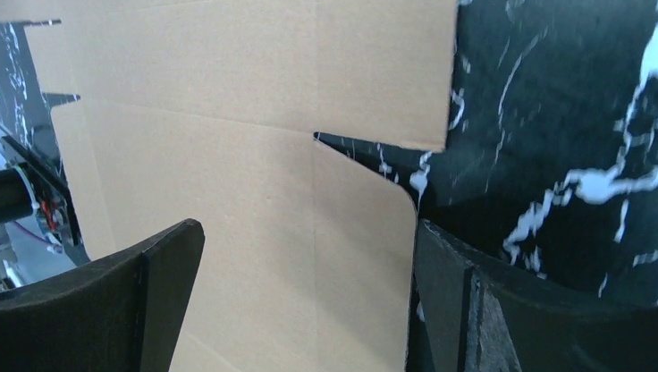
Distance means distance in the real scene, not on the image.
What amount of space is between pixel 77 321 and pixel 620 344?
0.291ft

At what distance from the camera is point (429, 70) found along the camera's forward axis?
133 mm

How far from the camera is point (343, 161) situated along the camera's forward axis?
6.58 inches

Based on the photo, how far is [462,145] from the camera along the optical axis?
13.4cm

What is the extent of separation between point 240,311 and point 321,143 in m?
0.144

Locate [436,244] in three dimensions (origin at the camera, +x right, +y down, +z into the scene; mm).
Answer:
(33, 18, 119)

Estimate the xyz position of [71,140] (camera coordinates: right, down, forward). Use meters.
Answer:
(-0.242, -0.042, 0.357)

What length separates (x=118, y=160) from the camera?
306 mm

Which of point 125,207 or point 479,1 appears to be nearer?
point 479,1

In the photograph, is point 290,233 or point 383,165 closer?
point 383,165

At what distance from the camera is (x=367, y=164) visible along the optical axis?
0.528 feet

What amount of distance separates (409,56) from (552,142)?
0.054 m

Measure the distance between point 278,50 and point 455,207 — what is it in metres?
0.100

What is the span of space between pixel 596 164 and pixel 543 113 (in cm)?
2.1

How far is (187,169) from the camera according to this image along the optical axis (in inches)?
9.70

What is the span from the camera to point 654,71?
0.322 feet

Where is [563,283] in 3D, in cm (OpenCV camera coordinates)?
(7.7, 3.2, 12.8)

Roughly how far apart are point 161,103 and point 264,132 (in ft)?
0.303

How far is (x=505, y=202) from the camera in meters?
0.131

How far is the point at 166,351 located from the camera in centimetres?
11.6

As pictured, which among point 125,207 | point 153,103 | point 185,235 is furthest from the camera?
point 125,207

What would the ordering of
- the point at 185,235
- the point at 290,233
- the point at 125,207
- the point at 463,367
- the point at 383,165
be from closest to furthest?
1. the point at 463,367
2. the point at 185,235
3. the point at 383,165
4. the point at 290,233
5. the point at 125,207
